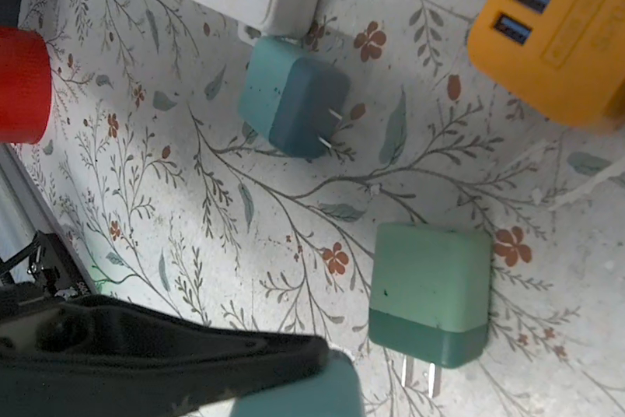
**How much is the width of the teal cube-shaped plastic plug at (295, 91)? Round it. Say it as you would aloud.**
Five centimetres

